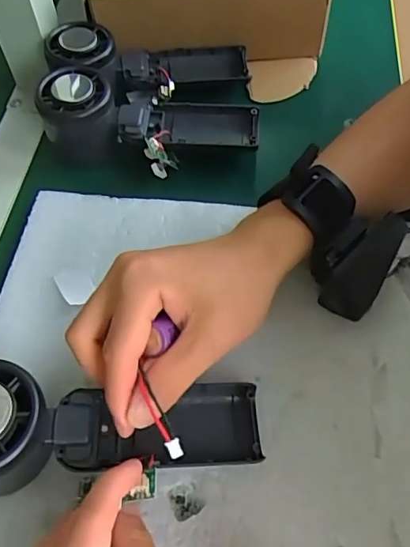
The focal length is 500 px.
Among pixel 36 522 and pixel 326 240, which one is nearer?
pixel 36 522

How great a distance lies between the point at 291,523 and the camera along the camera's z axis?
25.8 cm

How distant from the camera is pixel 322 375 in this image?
29.6 cm

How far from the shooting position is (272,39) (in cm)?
44.5

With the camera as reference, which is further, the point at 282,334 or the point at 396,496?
the point at 282,334

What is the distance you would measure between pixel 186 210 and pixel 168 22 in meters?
0.177

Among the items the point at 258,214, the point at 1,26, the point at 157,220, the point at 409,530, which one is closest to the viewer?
the point at 409,530

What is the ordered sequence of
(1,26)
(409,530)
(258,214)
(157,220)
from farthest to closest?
1. (1,26)
2. (157,220)
3. (258,214)
4. (409,530)

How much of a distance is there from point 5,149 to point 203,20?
199 mm

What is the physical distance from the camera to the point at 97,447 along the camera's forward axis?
256 mm

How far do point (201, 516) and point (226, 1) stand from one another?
0.370m

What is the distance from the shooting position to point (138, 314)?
24.0 centimetres

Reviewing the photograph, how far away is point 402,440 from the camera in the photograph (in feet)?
0.902

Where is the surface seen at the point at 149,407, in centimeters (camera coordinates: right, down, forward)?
(-2.6, 6.2, 23.5)

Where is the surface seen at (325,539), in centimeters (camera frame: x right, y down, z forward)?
(6.0, 13.2, 25.4)

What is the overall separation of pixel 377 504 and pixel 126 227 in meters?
0.226

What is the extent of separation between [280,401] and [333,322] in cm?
5.9

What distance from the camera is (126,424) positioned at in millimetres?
239

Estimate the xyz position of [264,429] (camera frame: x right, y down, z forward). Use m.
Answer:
(0.033, 0.087, 0.282)

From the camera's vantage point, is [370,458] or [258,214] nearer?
[370,458]

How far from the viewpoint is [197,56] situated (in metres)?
0.427

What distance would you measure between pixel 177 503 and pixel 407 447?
0.416 feet

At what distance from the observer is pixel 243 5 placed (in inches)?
15.88
